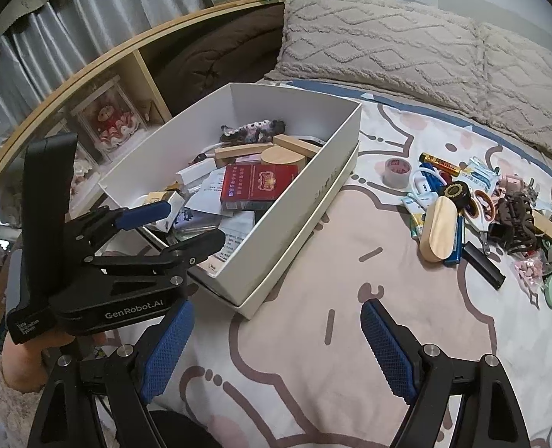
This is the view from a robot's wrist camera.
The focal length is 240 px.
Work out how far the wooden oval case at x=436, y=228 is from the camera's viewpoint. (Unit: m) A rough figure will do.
0.24 meters
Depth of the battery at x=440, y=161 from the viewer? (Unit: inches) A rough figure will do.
13 inches
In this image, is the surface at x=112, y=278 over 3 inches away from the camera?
yes
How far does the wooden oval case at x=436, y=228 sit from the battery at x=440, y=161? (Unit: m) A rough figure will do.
0.17 meters
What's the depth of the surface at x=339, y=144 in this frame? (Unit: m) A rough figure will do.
0.28 meters
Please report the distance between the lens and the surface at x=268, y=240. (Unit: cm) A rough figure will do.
21 centimeters
